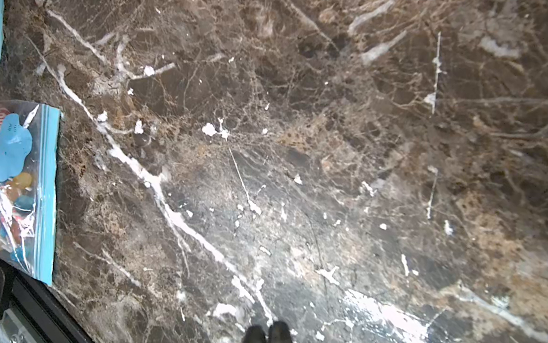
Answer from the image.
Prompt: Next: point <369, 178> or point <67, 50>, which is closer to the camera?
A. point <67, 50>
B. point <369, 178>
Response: B. point <369, 178>

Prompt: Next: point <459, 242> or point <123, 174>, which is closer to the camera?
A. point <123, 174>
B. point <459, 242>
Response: B. point <459, 242>

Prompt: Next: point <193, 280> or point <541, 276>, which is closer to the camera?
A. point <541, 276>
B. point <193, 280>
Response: A. point <541, 276>

